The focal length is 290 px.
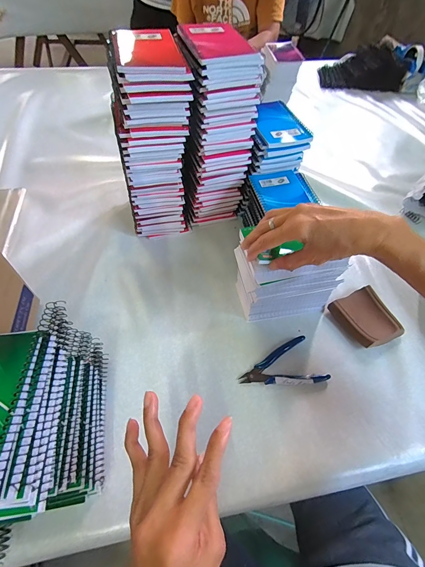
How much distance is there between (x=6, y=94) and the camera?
0.845m

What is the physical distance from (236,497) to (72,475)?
0.593ft

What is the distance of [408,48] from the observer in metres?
0.996

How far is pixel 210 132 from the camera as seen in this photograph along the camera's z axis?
1.451 feet

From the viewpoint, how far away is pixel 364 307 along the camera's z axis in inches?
18.76

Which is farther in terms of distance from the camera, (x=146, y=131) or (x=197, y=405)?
(x=146, y=131)

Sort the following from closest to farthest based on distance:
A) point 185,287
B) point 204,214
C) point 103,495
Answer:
point 103,495 < point 185,287 < point 204,214

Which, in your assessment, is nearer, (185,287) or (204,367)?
(204,367)

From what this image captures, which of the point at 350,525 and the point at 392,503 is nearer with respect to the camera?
the point at 350,525

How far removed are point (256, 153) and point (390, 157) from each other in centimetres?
52.7

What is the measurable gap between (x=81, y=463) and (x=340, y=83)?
125.3cm

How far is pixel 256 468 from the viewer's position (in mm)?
355

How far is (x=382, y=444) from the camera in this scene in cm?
37.5

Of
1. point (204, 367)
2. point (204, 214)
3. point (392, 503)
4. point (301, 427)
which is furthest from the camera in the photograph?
point (392, 503)

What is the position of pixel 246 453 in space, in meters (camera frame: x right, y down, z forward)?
(0.042, 0.209, 0.364)

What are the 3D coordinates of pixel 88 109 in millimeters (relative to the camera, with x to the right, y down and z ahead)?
(-348, -487, 827)

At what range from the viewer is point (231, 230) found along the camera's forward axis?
0.596 metres

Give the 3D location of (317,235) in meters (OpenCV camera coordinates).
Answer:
(0.107, -0.048, 0.301)

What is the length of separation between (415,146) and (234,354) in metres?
0.777

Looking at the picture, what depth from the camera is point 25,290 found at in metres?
0.430

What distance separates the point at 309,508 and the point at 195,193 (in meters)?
0.581

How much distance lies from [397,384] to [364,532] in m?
0.244

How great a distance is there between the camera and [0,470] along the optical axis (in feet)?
0.694
